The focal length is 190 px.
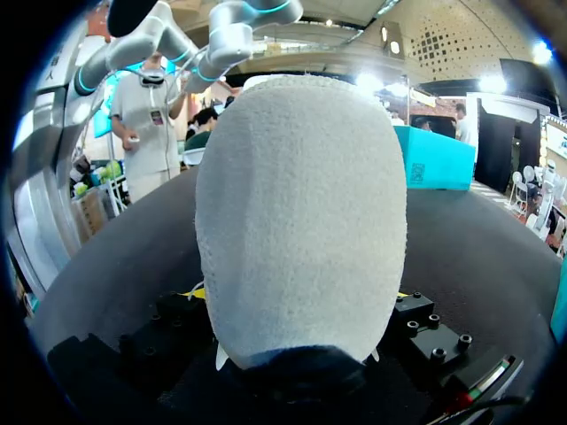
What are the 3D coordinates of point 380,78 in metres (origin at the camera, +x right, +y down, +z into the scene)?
(2.534, -4.195, 4.018)

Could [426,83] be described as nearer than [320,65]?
Yes

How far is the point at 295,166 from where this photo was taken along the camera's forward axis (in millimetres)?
44

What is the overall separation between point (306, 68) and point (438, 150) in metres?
6.252

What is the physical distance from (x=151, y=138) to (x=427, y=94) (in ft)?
20.375

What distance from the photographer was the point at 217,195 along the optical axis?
0.049 m

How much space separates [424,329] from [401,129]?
41.0cm

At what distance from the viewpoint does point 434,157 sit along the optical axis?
1.092ft

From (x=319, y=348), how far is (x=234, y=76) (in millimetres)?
6975

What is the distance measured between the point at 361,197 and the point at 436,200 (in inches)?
14.82

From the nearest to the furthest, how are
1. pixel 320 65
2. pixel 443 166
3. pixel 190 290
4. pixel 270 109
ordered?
pixel 270 109 < pixel 190 290 < pixel 443 166 < pixel 320 65

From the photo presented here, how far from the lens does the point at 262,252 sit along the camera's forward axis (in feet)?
0.149

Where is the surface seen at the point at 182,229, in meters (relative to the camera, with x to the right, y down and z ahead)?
(-0.157, 0.016, 0.222)

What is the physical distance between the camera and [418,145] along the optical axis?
319 millimetres

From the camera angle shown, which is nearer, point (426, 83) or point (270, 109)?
point (270, 109)

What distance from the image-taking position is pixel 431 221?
228 millimetres

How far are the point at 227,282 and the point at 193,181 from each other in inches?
19.73

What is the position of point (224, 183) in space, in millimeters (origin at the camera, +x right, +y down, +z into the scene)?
(-19, -9, 48)

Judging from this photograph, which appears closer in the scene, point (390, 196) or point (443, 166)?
point (390, 196)

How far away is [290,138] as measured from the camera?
4.3 cm

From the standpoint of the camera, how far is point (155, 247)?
0.600 ft

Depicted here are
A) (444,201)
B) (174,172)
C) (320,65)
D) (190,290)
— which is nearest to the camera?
(190,290)

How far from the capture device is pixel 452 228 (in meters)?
0.206
